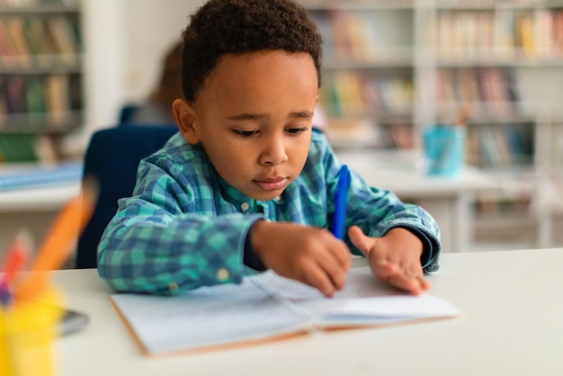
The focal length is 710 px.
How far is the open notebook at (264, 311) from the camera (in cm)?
72.3
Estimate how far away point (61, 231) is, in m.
0.440
